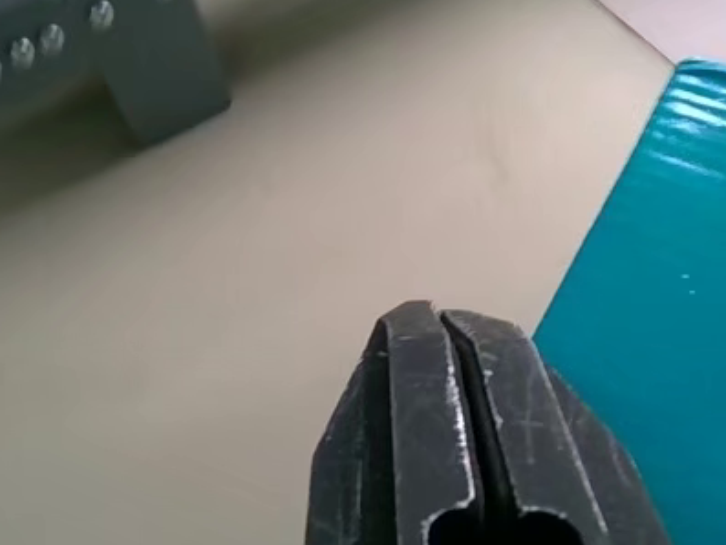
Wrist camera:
At what distance from the camera does the spot at (500,518) appear? I need it in cm.
Answer:
about 6.0 centimetres
Determine the distance from the spot at (500,518) to the spot at (189,176). I need it in cm.
Answer:
about 19.7 centimetres
Tell me the distance from the camera to the spot at (247,163). I need it in cm.
Answer:
about 23.7 centimetres
What depth does the camera see the spot at (189,176) at? I need it in cm.
Answer:
about 23.7 centimetres
